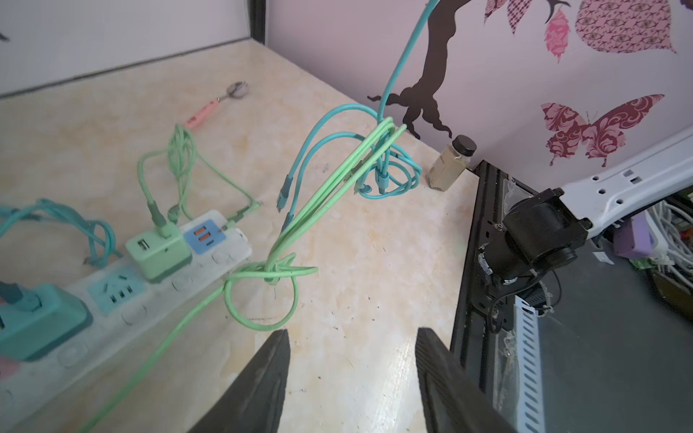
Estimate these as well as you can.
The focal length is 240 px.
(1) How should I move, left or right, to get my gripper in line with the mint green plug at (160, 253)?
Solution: Left.
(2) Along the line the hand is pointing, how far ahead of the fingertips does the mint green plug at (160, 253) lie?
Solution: 11.7 cm.
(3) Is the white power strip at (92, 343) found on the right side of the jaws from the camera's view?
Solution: No.
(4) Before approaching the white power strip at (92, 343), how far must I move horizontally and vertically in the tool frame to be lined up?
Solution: Left by 21.5 cm; down by 9.9 cm.
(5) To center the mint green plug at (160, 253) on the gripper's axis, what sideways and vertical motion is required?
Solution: Left by 17.3 cm; down by 4.7 cm.
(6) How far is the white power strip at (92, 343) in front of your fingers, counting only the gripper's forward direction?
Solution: 7.0 cm.
